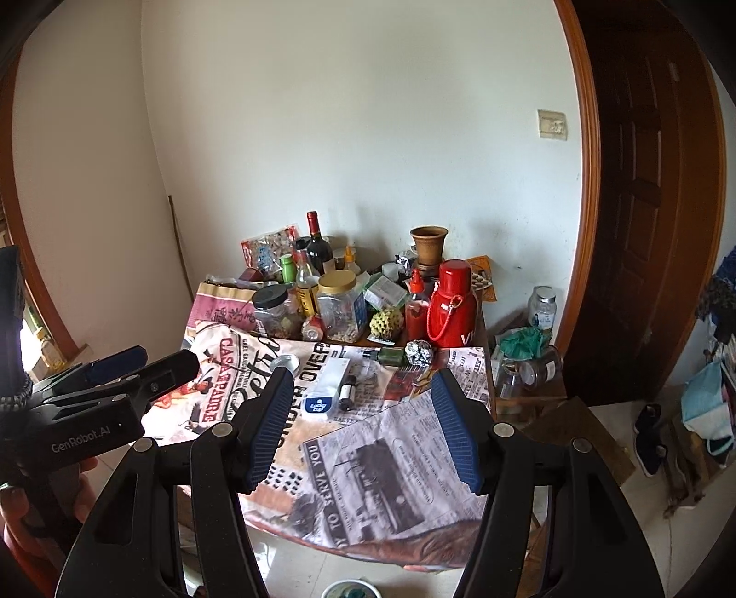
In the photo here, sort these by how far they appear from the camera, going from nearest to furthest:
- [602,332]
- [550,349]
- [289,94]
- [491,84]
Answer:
[491,84], [289,94], [550,349], [602,332]

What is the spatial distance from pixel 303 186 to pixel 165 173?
0.654 metres

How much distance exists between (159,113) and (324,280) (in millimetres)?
1013

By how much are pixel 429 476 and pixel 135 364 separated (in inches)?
15.47

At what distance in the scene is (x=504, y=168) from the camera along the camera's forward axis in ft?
2.051

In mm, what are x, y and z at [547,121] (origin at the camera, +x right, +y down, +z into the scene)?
(492, -480, 504)

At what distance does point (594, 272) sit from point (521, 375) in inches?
24.11

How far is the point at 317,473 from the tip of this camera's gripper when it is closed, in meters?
0.349

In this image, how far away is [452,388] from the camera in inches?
3.96

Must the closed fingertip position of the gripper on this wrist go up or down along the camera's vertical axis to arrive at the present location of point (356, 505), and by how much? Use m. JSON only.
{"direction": "down", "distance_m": 0.250}

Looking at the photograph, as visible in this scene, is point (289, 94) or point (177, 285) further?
point (177, 285)

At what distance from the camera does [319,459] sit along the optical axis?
0.408 metres

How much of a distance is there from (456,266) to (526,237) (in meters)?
0.401

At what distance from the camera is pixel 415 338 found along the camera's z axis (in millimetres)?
626

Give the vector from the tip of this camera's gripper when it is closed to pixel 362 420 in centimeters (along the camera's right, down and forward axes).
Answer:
(0.3, 16.6, 33.9)

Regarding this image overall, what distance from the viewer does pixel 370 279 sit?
729mm

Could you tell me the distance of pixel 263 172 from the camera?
2.623 ft

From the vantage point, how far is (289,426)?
1.553 feet

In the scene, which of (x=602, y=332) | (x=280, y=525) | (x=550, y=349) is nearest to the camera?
(x=280, y=525)

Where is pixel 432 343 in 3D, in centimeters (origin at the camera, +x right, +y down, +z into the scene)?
(14.7, 8.0, 56.2)

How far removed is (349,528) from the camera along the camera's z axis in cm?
30.0

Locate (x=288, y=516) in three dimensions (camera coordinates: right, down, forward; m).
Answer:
(-0.106, 0.312, 0.320)

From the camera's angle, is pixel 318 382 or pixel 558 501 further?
pixel 318 382

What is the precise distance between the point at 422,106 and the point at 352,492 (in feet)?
2.772

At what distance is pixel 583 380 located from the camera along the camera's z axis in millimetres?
1142

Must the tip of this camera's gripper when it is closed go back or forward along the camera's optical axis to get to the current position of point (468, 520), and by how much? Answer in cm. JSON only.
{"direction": "forward", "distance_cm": 14.7}

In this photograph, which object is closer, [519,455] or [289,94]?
[519,455]
